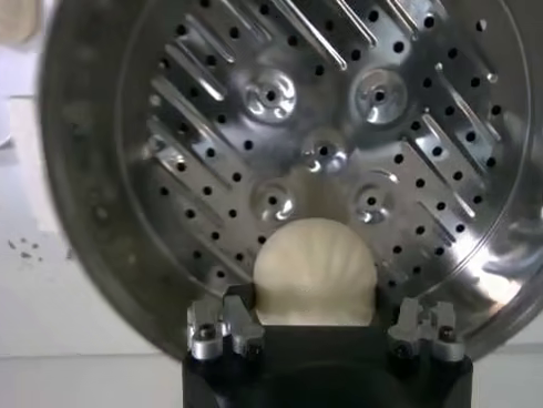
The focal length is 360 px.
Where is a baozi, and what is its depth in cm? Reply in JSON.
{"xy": [314, 272], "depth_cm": 21.6}
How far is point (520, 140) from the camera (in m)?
0.244
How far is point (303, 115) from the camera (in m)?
0.245
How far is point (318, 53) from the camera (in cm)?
23.1
